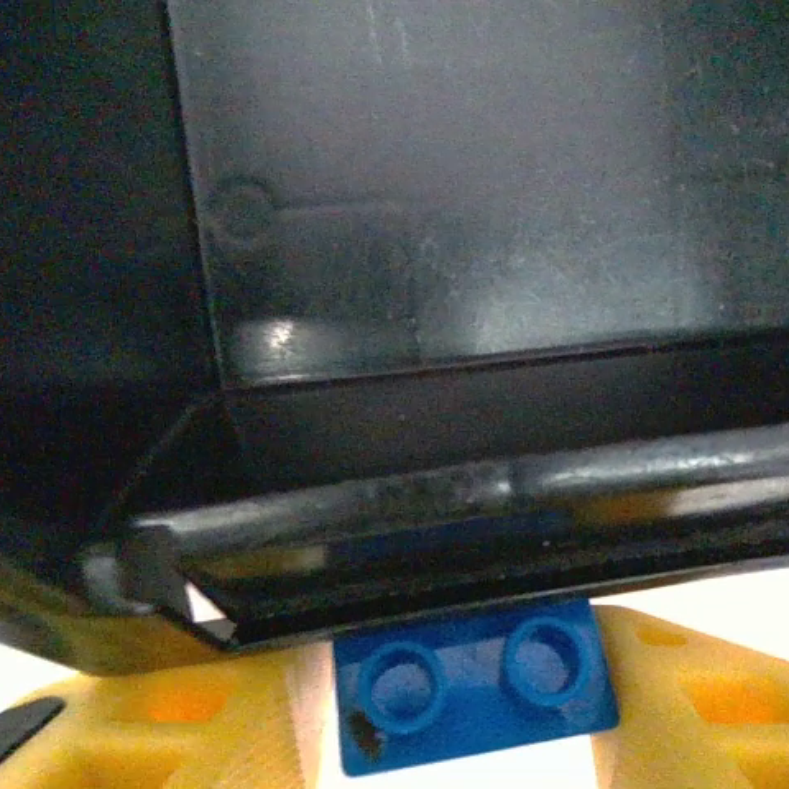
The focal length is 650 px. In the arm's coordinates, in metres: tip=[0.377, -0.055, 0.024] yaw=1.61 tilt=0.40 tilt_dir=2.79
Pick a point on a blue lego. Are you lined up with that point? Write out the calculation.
Blue lego: at (477, 682)
Spot straight below the gripper: (458, 636)
Error right in the image ≈ -0.002 m
Error up in the image ≈ 0.005 m (measured parallel to the ground, though from here the point appears below the landing spot)
Image right, in the arm's axes = (cos(yaw), sin(yaw)) = (cos(1.61), sin(1.61)) = (-0.039, 0.999)
Image up, in the arm's axes = (-sin(yaw), cos(yaw)) = (-0.999, -0.039)
Move = error right × image right + error up × image up = -0.002 × (-0.039, 0.999) + 0.005 × (-0.999, -0.039) = (-0.005, -0.002) m
New position = tip + move = (0.377, -0.055) + (-0.005, -0.002) = (0.372, -0.057) m
Length of the move = √((-0.005)² + (-0.002)²) = 0.005 m
Lined up (within 0.02 m)? 0.005 < 0.02, so yes
